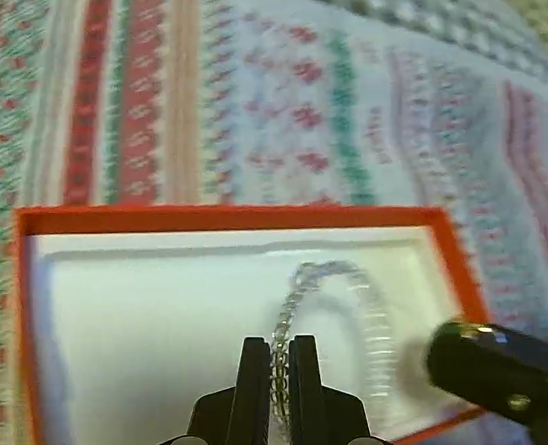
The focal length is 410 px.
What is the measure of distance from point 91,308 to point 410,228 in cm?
14.2

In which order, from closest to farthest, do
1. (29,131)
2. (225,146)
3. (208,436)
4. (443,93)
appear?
(208,436)
(29,131)
(225,146)
(443,93)

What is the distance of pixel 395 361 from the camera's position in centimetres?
18.2

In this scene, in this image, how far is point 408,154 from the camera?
29.6 centimetres

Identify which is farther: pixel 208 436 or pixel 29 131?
pixel 29 131

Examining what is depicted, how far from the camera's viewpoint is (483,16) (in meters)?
0.397

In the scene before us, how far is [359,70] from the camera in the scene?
288 millimetres

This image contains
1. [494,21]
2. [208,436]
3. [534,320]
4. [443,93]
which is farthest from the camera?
[494,21]

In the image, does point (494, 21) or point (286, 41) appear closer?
point (286, 41)

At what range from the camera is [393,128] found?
29.5 centimetres

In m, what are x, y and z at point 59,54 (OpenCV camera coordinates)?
(-0.110, -0.085, 0.216)

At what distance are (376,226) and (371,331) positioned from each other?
0.049 m

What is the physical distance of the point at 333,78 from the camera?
278 millimetres

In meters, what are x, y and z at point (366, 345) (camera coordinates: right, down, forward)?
(0.036, 0.048, 0.182)

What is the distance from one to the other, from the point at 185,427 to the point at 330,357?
62 mm

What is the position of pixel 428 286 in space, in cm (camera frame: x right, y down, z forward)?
(6.9, 2.9, 20.6)

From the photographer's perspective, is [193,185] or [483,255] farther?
[483,255]

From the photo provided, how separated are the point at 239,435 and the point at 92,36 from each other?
0.217 metres

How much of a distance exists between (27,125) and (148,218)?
94 mm

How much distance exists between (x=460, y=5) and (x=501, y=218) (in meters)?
0.222

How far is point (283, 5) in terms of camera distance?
283 millimetres

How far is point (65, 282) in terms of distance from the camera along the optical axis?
14.7 centimetres

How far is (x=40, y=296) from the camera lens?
0.459 feet
